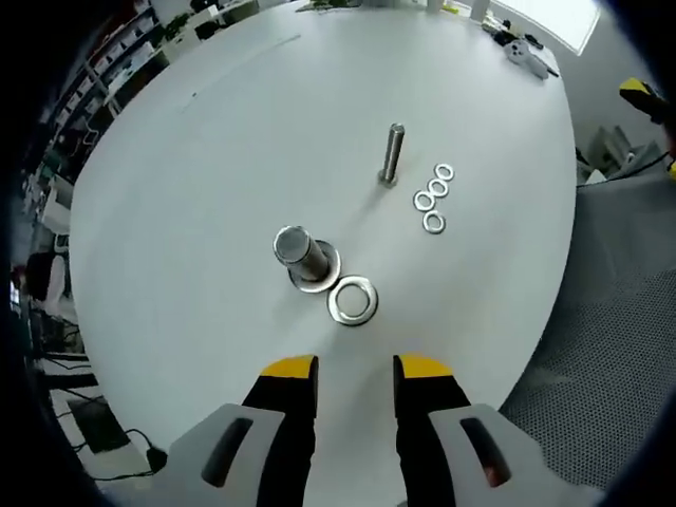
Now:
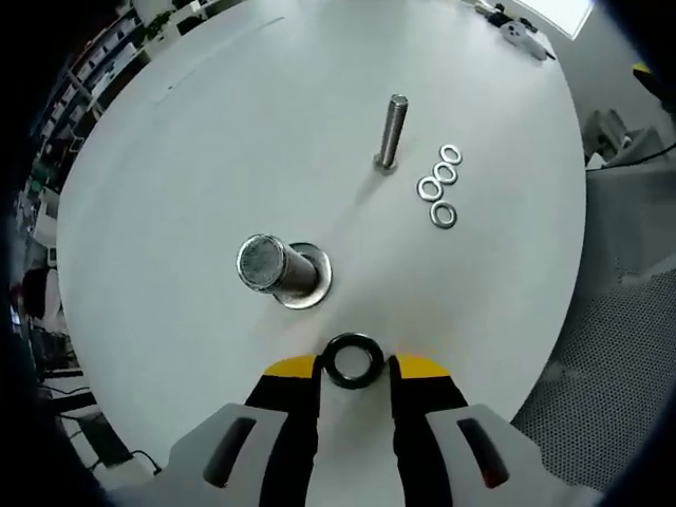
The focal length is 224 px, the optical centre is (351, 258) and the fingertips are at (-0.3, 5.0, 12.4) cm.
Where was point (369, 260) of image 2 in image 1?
[371, 257]
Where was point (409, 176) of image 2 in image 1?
[407, 190]
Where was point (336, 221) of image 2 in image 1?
[345, 224]
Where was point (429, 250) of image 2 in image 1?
[423, 254]
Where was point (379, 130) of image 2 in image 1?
[383, 150]
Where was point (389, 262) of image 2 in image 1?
[387, 260]
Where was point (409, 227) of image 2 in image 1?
[405, 233]
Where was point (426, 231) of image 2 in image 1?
[420, 237]
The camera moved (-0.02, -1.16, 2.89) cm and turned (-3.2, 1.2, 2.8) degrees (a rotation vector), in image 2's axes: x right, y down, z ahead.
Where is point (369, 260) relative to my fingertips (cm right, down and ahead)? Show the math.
Same point in image 1: (371, 257)
Lens distortion: small
Corrected for the turn = (371, 257) rotated by (3.2, -1.2, -2.8) degrees = (366, 244)
Parallax in y = 244 − 260 = -16 px
Pixels from centre = 244 − 258 = -14 px
Depth = (focal length × move down − pixels from centre × move ahead) / parallax = (224 × (-1.16) − (-14) × 2.89) / (-16) = (-259.84 − (-40.46)) / (-16) = -219.38 / (-16) = 13.7 cm
Right of the camera = (x − centre x) × depth / focal length = (369 − 351) × 13.7 / 224 = 1.1 cm
Down from the camera = (y − centre y) × depth / focal length = (260 − 258) × 13.7 / 224 = 0.1 cm
From the fingertips = (right, down, depth) − fingertips = (1.1, 0.1, 13.7) − (-0.3, 5.0, 12.4) = (1.4, -4.9, 1.3) cm
Would the fingertips close on that exact spot? no
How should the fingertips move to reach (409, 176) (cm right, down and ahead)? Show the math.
Same point in image 1: (407, 190)
Lens distortion: small
Corrected for the turn = (407, 190) rotated by (3.2, -1.2, -2.8) degrees = (399, 174)
Parallax in x = 399 − 409 = -10 px
Pixels from centre = 399 − 351 = 48 px
Depth = (focal length × move right − pixels from centre × move ahead) / parallax = (224 × (-0.02) − 48 × 2.89) / (-10) = (-4.48 − 138.72) / (-10) = -143.2 / (-10) = 14.3 cm
Right of the camera ≈ 3.9 cm
Down from the camera ≈ -5.6 cm
From the fingertips = (right, down, depth) − fingertips = (3.9, -5.6, 14.3) − (-0.3, 5.0, 12.4) = (4.2, -10.6, 1.9) cm
Would the fingertips close on that exact spot? no
